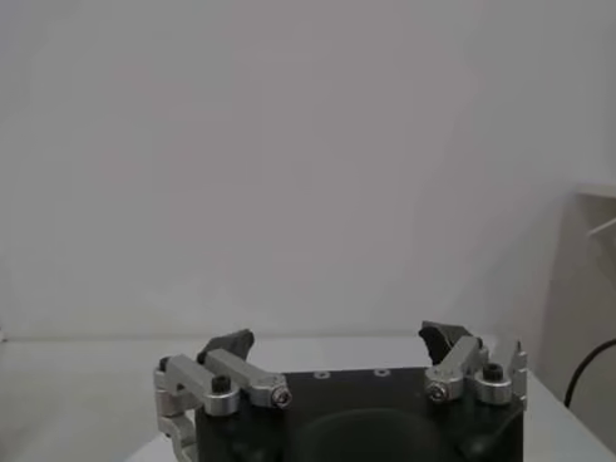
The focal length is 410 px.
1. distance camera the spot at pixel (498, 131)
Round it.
54cm
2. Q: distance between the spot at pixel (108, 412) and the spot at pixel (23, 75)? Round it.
43cm
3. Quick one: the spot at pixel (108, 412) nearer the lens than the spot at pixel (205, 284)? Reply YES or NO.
YES
